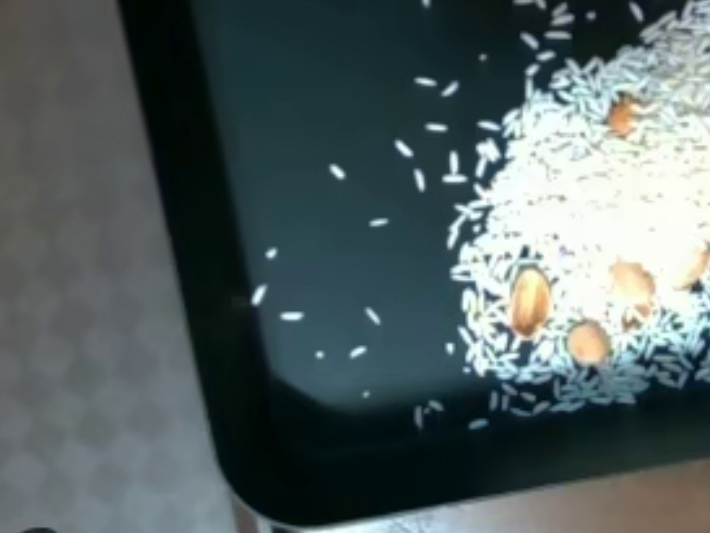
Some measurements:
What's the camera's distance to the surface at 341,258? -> 26.5 centimetres
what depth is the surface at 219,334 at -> 24.8 centimetres
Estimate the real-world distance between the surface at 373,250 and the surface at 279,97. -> 5.5 centimetres
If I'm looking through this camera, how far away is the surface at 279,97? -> 26.5 centimetres
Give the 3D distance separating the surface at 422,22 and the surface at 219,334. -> 11.2 centimetres
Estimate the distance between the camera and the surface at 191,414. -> 27.4 centimetres
